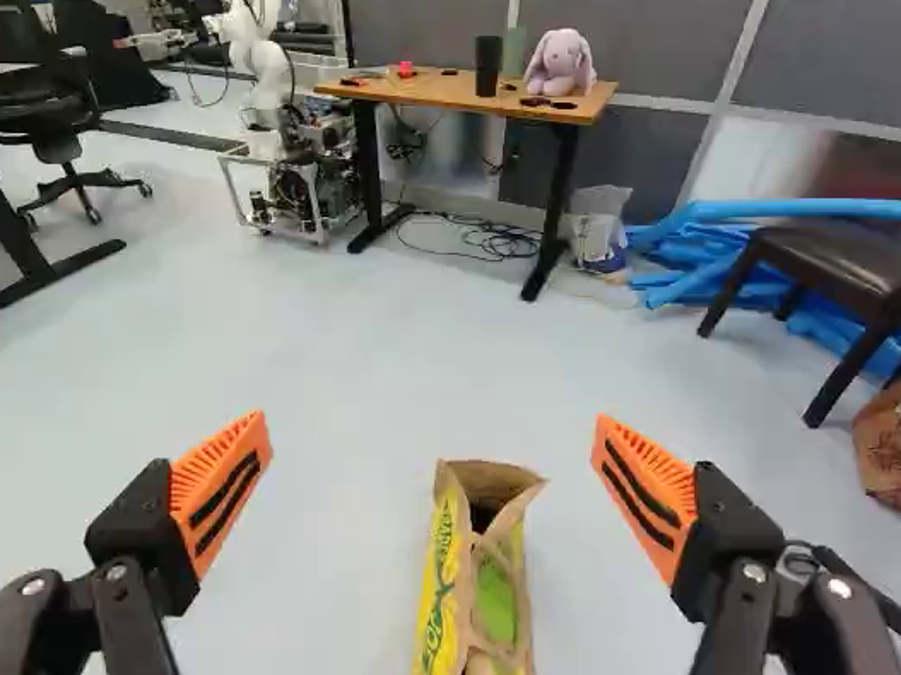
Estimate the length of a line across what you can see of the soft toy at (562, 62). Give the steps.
Physical span ≈ 19.8 cm
Edges: (530, 62), (592, 62)
Apparent span = 592 - 530 = 62 px
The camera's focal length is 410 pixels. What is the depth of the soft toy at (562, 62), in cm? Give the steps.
Depth = focal length × physical span / apparent span = 410 × 19.8 / 62 = 130.9 cm
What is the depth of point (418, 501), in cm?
102.0
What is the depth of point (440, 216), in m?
2.143
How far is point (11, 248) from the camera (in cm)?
157.7
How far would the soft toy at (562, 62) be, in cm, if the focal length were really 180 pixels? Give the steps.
Depth = focal length × physical span / apparent span = 180 × 19.8 / 62 = 57.5 cm
